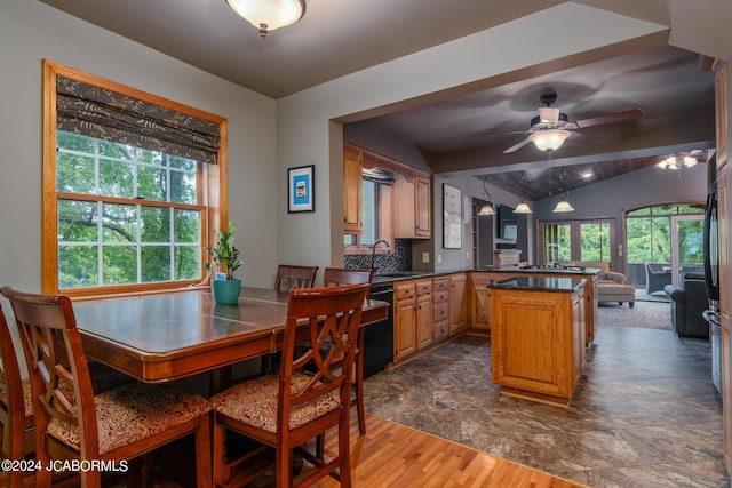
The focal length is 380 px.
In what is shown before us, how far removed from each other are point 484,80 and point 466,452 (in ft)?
7.57

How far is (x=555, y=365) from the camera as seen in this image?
2803 mm

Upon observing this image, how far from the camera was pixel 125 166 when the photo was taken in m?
2.63

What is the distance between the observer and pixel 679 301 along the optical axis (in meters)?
4.85

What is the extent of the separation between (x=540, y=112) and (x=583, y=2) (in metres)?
1.27

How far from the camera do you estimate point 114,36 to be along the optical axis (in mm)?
2473

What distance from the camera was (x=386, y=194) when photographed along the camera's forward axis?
4824 mm

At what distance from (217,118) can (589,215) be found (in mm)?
10146

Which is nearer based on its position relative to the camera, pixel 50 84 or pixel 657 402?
pixel 50 84

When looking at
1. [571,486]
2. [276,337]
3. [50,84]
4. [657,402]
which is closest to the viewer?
[276,337]

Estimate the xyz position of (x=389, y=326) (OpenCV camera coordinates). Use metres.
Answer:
(0.22, 0.78, 3.55)

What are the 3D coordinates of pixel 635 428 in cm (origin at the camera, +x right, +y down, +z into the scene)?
(174, 119, 244)

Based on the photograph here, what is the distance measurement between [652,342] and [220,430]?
5.20 meters

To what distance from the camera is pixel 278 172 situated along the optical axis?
11.6ft

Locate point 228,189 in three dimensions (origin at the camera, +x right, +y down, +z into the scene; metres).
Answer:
(-1.14, -0.45, 3.12)

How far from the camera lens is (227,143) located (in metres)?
3.12

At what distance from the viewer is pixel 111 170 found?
8.37 feet

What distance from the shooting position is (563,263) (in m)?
9.57

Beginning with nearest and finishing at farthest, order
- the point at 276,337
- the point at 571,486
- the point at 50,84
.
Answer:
the point at 276,337 → the point at 571,486 → the point at 50,84

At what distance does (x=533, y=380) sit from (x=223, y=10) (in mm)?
3301

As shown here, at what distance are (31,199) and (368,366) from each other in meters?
2.62

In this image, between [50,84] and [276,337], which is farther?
[50,84]

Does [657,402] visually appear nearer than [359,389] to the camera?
No
